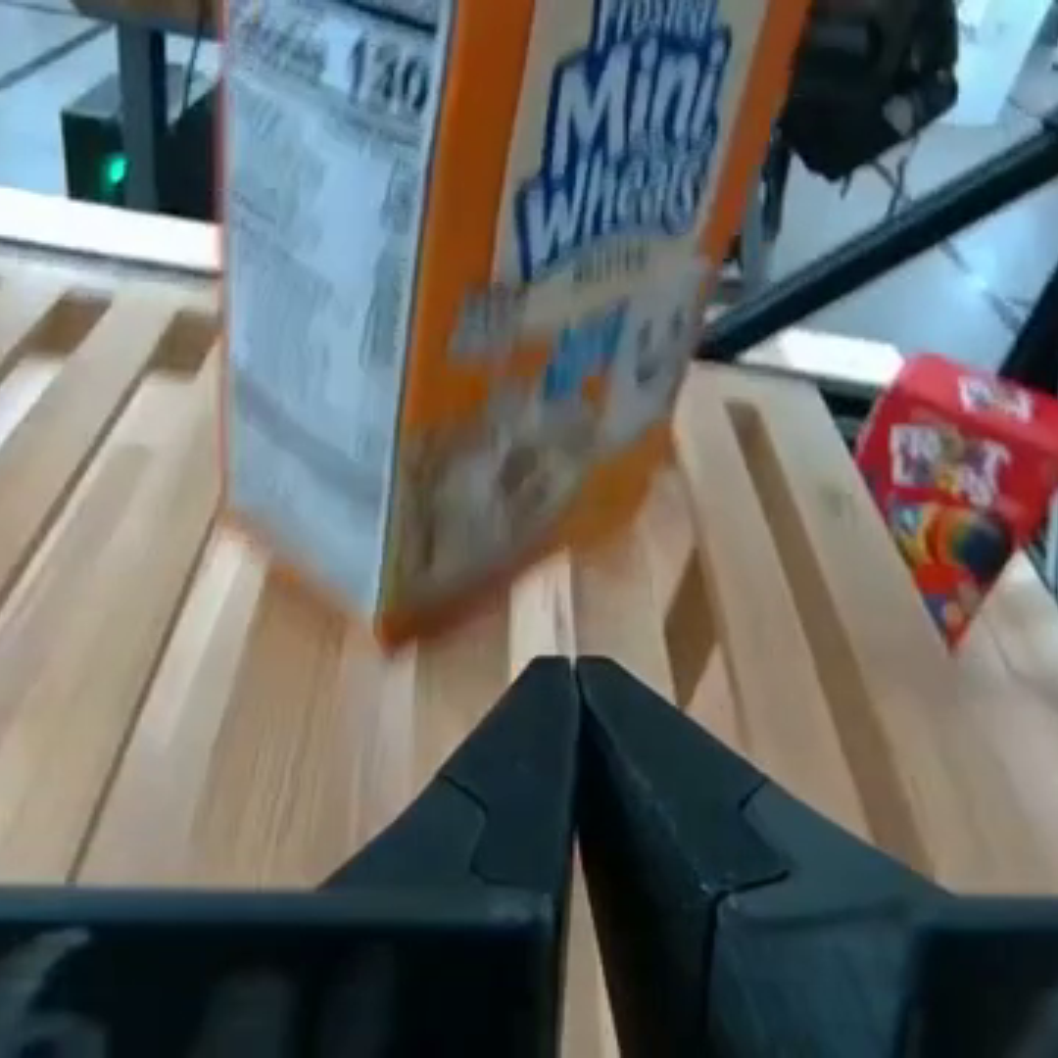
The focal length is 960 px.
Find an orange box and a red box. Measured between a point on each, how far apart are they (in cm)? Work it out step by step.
Orange box: at (492, 157), depth ≈ 11.9 cm
Red box: at (968, 445), depth ≈ 37.4 cm
Offset across the image ≈ 18.8 cm
Depth offset = 37.4 − 11.9 = 25.5 cm
Distance = √(offset across the image² + depth offset²) = √(18.8² + 25.5²) = 31.7 cm
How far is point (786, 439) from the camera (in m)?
0.229
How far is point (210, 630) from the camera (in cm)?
15.6
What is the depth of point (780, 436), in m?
0.230
